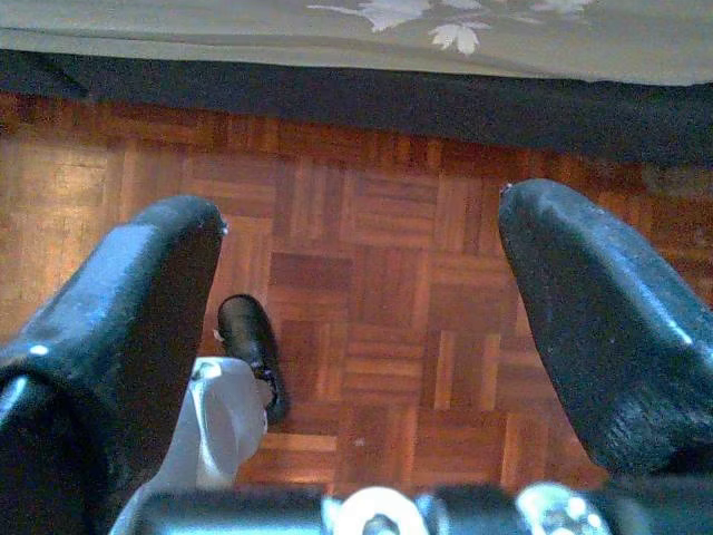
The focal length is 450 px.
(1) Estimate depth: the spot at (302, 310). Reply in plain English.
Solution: Along the camera's viewing axis, the spot at (302, 310) is 69.5 cm out.
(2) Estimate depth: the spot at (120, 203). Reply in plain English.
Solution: Along the camera's viewing axis, the spot at (120, 203) is 66.1 cm out.
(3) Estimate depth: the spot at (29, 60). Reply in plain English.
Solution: Along the camera's viewing axis, the spot at (29, 60) is 51.1 cm out.
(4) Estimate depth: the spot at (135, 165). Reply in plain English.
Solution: Along the camera's viewing axis, the spot at (135, 165) is 66.4 cm out.
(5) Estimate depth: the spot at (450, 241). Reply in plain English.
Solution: Along the camera's viewing axis, the spot at (450, 241) is 71.6 cm out.
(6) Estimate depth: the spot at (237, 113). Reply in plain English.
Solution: Along the camera's viewing axis, the spot at (237, 113) is 63.4 cm out.
